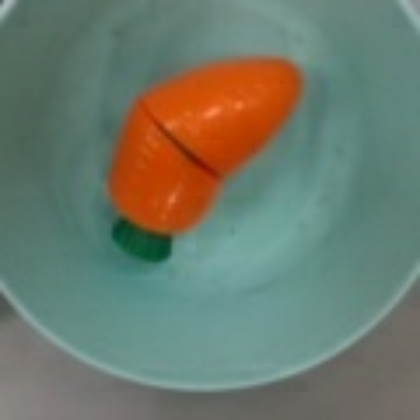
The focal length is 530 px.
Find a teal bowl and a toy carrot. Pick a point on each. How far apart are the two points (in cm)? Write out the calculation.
Teal bowl: at (309, 250), depth ≈ 18.7 cm
Toy carrot: at (180, 145), depth ≈ 14.8 cm
Difference across the image ≈ 5.3 cm
Depth difference = 18.7 - 14.8 = 3.9 cm
Straight-line distance = sqrt(difference across the image^2 + depth difference^2) = sqrt(5.3^2 + 3.9^2) = 6.6 cm
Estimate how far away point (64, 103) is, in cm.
17.3
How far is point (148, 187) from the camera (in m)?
0.152
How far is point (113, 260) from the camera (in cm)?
18.5
